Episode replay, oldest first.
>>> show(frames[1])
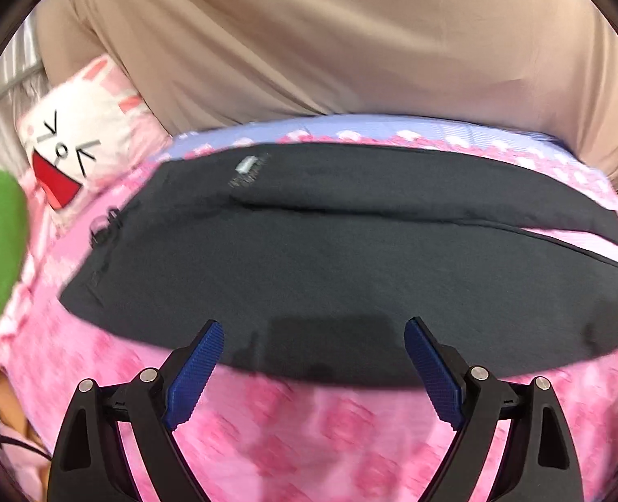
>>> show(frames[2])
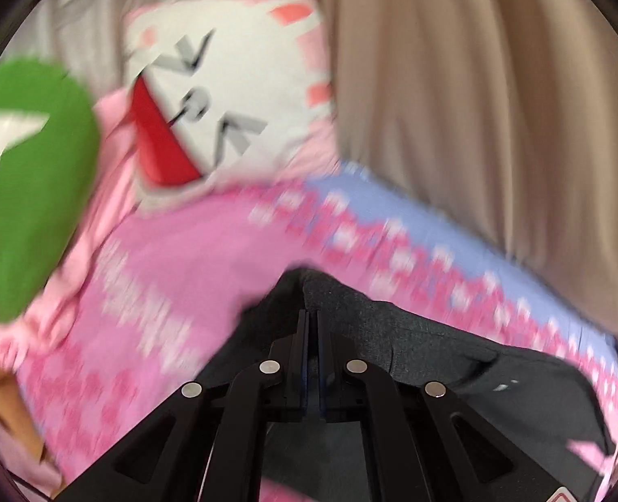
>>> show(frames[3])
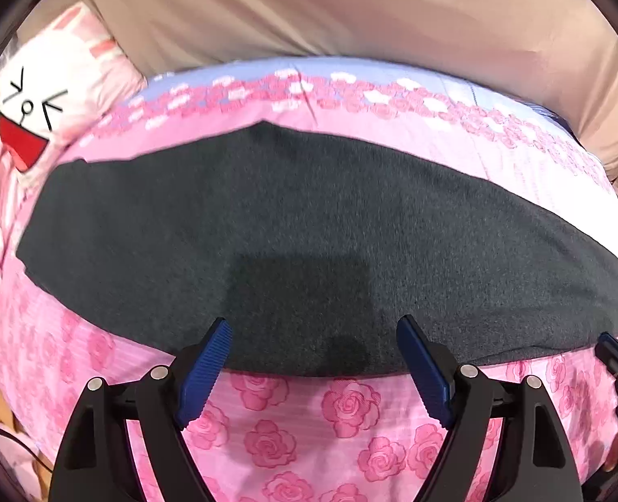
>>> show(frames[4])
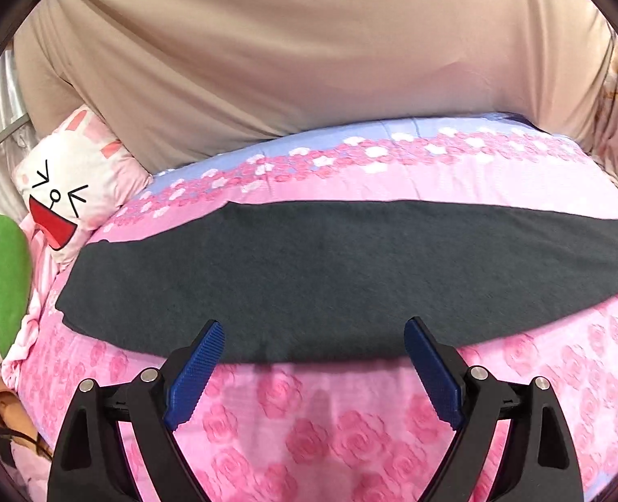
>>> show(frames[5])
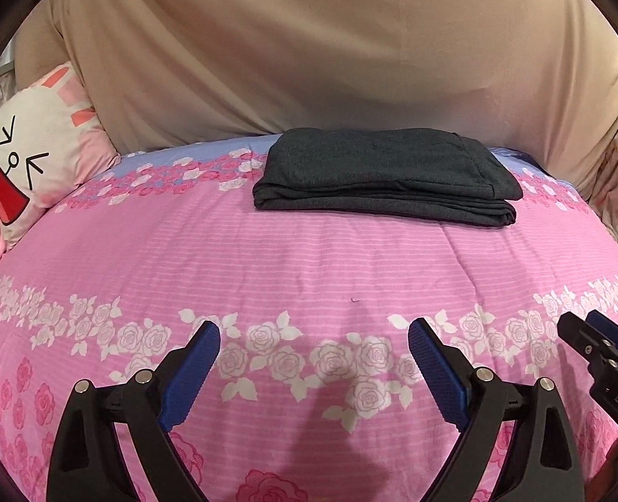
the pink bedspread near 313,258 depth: 210 mm
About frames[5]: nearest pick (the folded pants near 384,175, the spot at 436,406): the spot at 436,406
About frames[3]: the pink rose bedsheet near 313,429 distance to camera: 126 mm
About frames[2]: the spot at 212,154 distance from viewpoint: 318 mm
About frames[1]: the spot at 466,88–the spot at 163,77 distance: 610 mm
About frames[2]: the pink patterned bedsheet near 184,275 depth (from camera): 285 mm
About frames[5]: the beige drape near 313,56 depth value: 298 mm
